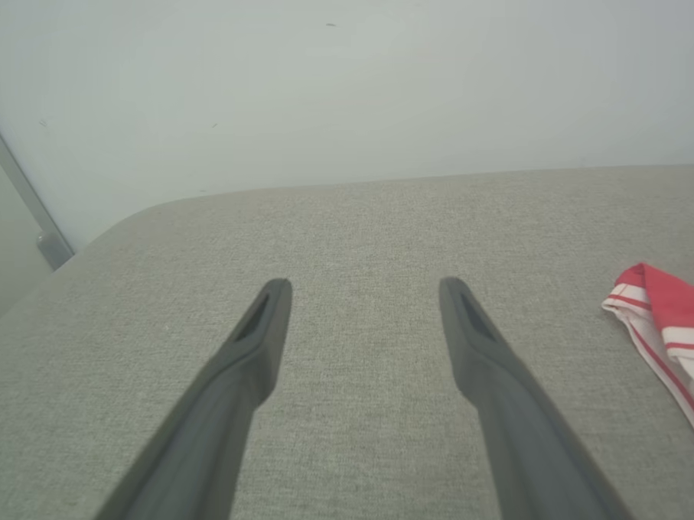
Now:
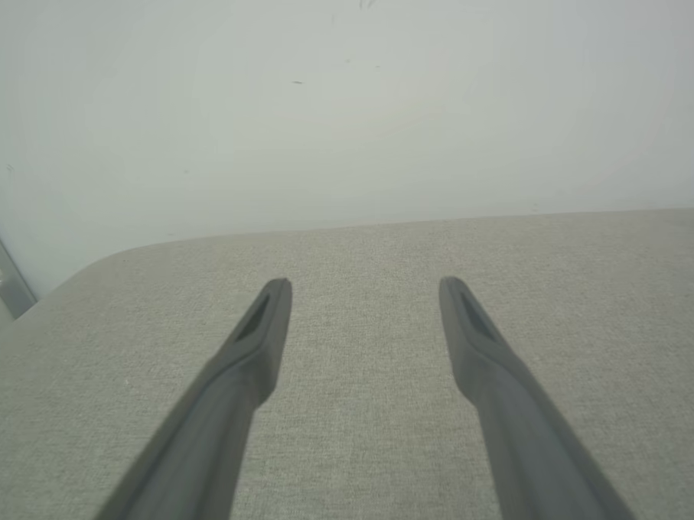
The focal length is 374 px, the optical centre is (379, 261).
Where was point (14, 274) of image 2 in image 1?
[54, 231]
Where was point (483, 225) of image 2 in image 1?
[531, 177]
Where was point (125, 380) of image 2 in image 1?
[164, 326]
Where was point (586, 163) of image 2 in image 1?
[642, 114]
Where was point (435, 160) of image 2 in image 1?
[477, 111]
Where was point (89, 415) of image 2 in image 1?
[130, 360]
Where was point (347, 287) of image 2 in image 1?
[388, 238]
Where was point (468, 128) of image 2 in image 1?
[514, 73]
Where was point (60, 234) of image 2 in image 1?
[94, 190]
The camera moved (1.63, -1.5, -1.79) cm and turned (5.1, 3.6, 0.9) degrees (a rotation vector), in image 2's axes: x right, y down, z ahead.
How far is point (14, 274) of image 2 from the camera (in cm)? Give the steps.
Same point in image 1: (54, 231)
Lens distortion: too large to triangulate
Depth by eye ≈ 71.4 cm
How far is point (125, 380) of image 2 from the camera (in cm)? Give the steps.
Same point in image 1: (164, 326)
Lens distortion: too large to triangulate
Depth by eye ≈ 26.7 cm
